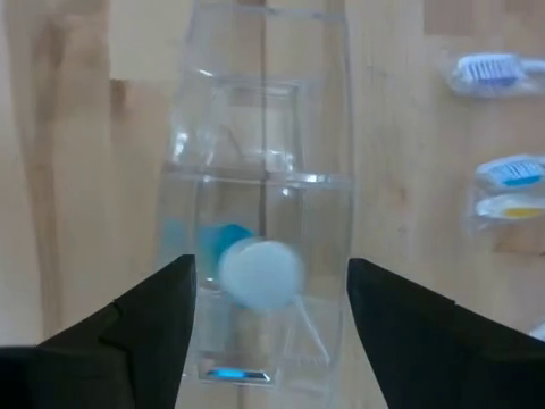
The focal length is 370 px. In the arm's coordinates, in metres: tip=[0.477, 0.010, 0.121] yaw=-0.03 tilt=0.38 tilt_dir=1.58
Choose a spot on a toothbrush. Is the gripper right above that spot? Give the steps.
Toothbrush: at (510, 206)
Spot straight below the gripper: (260, 247)
Error right in the image ≈ 0.132 m
Error up in the image ≈ 0.023 m
Image right, in the arm's axes = (cos(yaw), sin(yaw)) = (cos(-0.03), sin(-0.03)) = (1.000, -0.030)
Image up, in the arm's axes = (-sin(yaw), cos(yaw)) = (0.030, 1.000)
Move = error right · image right + error up · image up = 0.132 · (1.000, -0.030) + 0.023 · (0.030, 1.000) = (0.133, 0.019) m
Goal = tip + move = (0.477, 0.010) + (0.133, 0.019) = (0.610, 0.029) m
Length of the move = √(0.133² + 0.019²) = 0.134 m
Lined up (within 0.02 m)? 0.134 ≥ 0.02, so no
